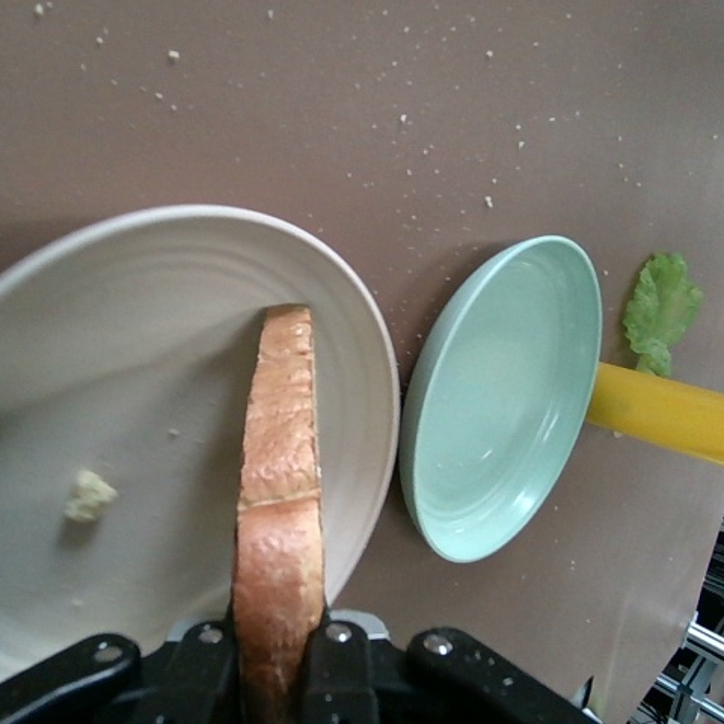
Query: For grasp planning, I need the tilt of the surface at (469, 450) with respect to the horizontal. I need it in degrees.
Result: 3°
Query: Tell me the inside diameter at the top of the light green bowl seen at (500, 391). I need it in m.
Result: 0.191 metres
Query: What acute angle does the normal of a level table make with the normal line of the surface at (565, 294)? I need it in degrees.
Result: 38°
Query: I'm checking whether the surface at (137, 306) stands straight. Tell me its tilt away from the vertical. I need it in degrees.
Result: 81°
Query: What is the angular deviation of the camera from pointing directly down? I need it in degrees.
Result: 50°
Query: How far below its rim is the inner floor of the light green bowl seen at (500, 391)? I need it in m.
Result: 0.024 metres
